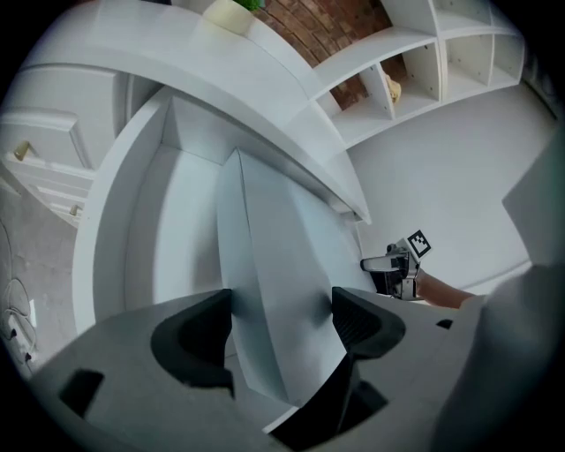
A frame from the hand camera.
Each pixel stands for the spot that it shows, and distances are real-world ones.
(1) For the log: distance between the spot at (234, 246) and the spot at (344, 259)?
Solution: 12.9 centimeters
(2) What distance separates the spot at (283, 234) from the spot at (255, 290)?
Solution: 4.7 centimeters
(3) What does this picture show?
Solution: A wide-angle view from a gripper shows its black-tipped jaws around a pale box-like object in an open white drawer, with white shelving and another handheld device nearby.
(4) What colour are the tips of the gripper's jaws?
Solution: The tips of the jaws are black.
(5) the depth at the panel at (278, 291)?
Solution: 7.0 centimeters
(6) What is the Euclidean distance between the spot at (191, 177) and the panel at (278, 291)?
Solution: 18.0 centimeters
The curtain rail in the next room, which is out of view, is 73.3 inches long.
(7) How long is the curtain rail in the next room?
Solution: 73.3 inches
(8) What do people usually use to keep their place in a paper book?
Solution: A bookmark
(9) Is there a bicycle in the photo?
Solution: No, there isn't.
